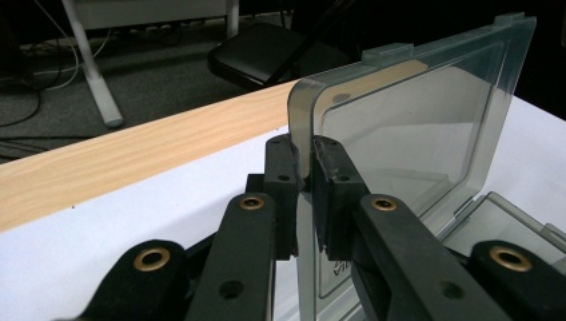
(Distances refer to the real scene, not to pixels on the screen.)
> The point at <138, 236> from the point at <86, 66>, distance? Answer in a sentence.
The straight-line distance between the point at <138, 236> and the point at <86, 66> is 142.5 cm.
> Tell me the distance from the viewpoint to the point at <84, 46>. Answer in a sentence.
Looking through the camera, the point at <84, 46> is about 124.3 cm away.
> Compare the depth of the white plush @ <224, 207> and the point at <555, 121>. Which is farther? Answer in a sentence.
There isn't a white plush in this view.
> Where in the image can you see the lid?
<414, 127>
